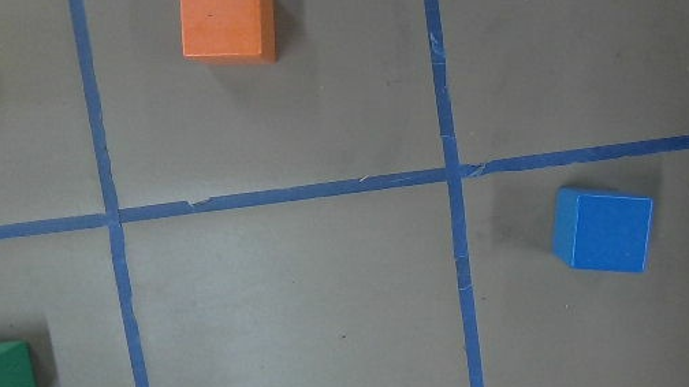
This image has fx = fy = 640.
Move the blue block at 602,224, not the camera: which way, horizontally, gets it centred in the image?
left
Is the width of the blue block at 602,224 over 0.026 m? Answer yes or no.
Yes.
